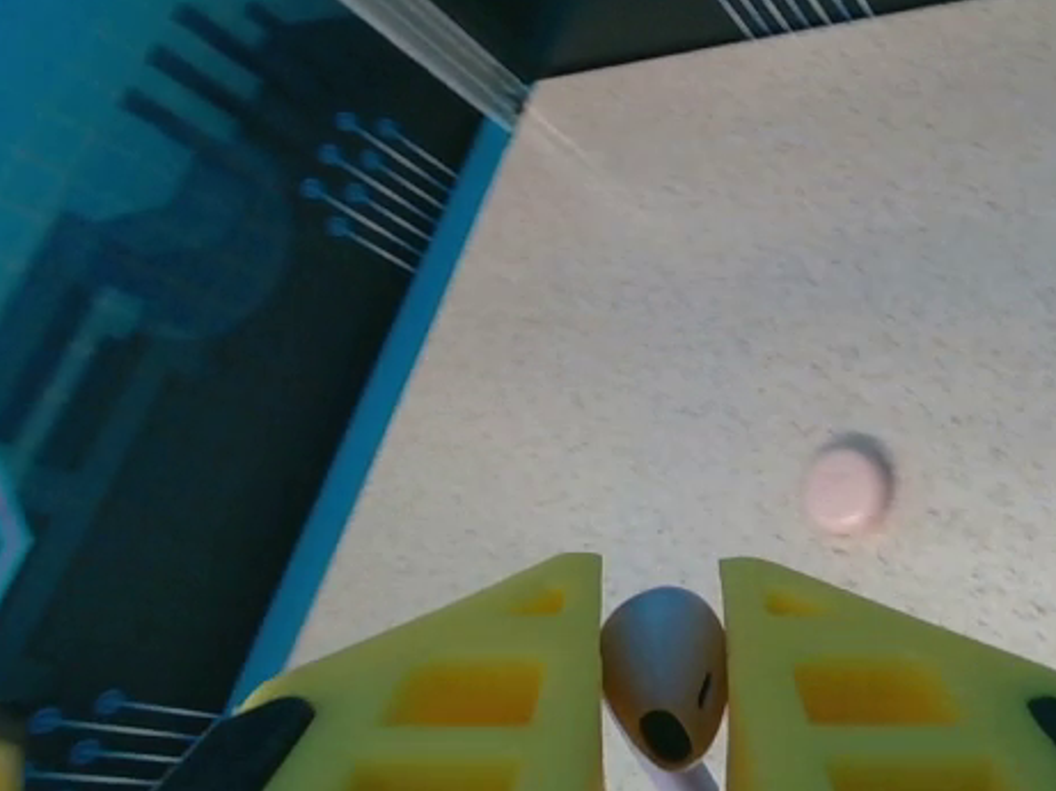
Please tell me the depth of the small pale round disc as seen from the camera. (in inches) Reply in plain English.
Around 19.2 inches.

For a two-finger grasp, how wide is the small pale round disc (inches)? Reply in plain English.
Around 1.8 inches, I'd say.

